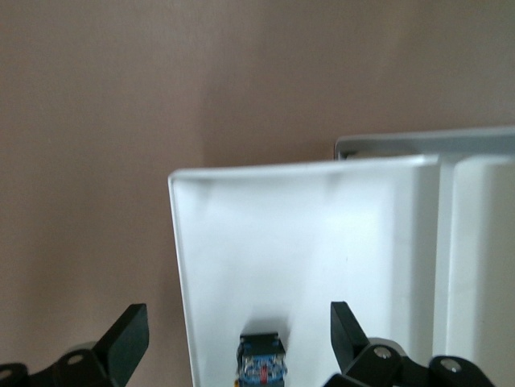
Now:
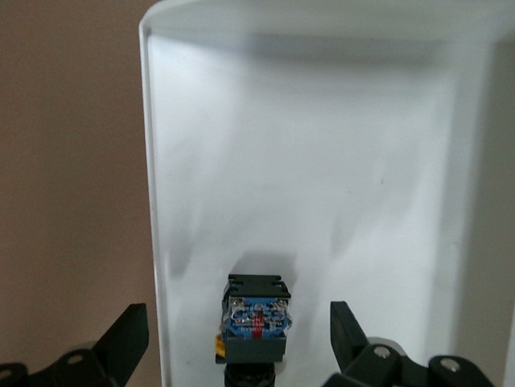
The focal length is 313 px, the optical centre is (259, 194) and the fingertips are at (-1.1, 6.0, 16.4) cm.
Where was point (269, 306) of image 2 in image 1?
[271, 361]
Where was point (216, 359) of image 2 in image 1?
out of view
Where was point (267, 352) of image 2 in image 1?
out of view
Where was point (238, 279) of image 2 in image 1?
[247, 339]
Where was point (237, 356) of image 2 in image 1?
out of view
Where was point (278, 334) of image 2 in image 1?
[279, 379]
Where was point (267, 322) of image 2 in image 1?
[270, 372]
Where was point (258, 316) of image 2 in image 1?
[263, 368]
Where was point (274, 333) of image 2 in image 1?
[276, 379]
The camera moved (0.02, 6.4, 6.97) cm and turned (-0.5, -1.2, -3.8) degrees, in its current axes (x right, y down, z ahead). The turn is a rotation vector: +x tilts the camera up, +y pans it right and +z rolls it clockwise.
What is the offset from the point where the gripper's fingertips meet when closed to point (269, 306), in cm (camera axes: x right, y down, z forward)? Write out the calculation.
In image 1: (271, 361)
Lens distortion: small
Without the rotation = (271, 361) rotated by (0.5, 1.2, 3.8) degrees = (267, 358)
Parallax in y = 358 - 306 = 52 px
Pixels from centre = 358 - 194 = 164 px
Depth = (focal length * move down - pixels from centre * move ahead) / parallax = (313 * 6.4 - 164 * 6.97) / 52 = (2003.2 - 1143.08) / 52 = 860.12 / 52 = 16.5 cm
Right of the camera = (x - centre x) * depth / focal length = (269 - 259) * 16.5 / 313 = 0.5 cm
Down from the camera = (y - centre y) * depth / focal length = (306 - 194) * 16.5 / 313 = 5.9 cm
Offset = (right, down, depth) - fingertips = (0.5, 5.9, 16.5) - (-1.1, 6.0, 16.4) = (1.6, -0.1, 0.1) cm
Would the fingertips close on that exact spot? yes
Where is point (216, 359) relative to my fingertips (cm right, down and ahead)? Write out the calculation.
In image 1: out of view, so can't triangulate
Estimated depth ≈ 16.9 cm
Right of the camera = (x - centre x) * depth / focal length = (216 - 259) * 16.9 / 313 = -2.3 cm
Down from the camera = (y - centre y) * depth / focal length = (359 - 194) * 16.9 / 313 = 8.9 cm
Offset = (right, down, depth) - fingertips = (-2.3, 8.9, 16.9) - (-1.1, 6.0, 16.4) = (-1.2, 2.9, 0.5) cm
Would the fingertips close on that exact spot? no
